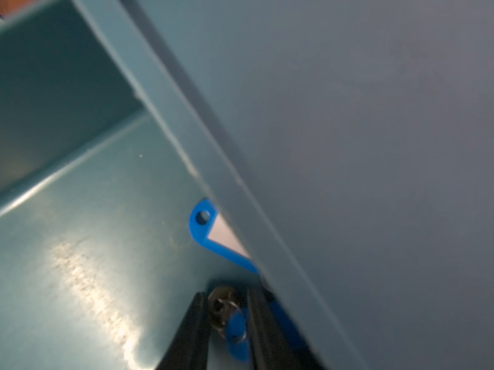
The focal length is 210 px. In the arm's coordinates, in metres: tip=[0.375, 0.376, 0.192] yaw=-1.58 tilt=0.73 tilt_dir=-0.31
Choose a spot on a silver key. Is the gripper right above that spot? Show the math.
Silver key: at (221, 307)
Going straight down, the gripper lands at: (218, 303)
Offset right in the picture: about 0.002 m
Offset up in the picture: about -0.002 m
Picture right, in the arm's axes = (cos(yaw), sin(yaw)) = (cos(-1.58), sin(-1.58)) = (-0.009, -1.000)
Picture up, in the arm's axes = (-sin(yaw), cos(yaw)) = (1.000, -0.009)
Move = offset right * picture right + offset up * picture up = 0.002 * (-0.009, -1.000) + (-0.002) * (1.000, -0.009) = (-0.002, -0.002) m
Goal = tip + move = (0.375, 0.376) + (-0.002, -0.002) = (0.373, 0.374) m
Length of the move = sqrt((-0.002)^2 + (-0.002)^2) = 0.003 m
Lined up (within 0.02 m)? 0.003 < 0.02, so yes
